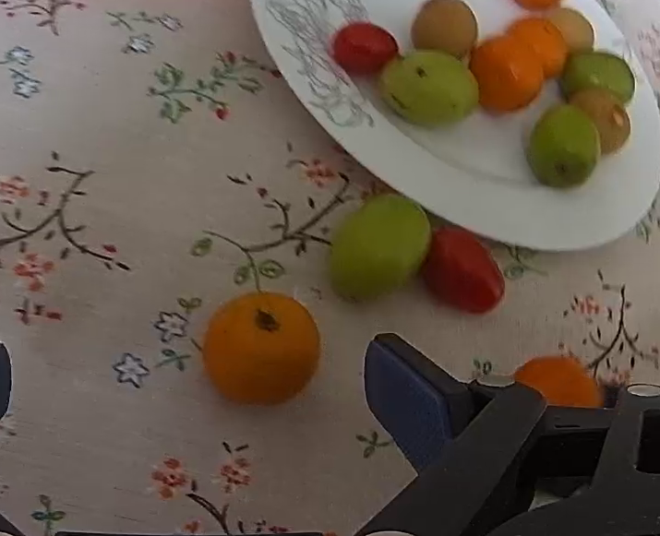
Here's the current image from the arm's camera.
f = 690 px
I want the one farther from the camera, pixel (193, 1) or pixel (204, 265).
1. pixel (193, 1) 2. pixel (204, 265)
1
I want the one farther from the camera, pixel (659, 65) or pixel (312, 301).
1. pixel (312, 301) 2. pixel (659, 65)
2
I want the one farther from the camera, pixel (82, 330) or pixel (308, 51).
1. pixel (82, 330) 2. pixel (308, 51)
2
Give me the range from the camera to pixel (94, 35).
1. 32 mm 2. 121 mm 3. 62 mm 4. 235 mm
4
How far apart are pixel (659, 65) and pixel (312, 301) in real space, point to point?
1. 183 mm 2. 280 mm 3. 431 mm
2
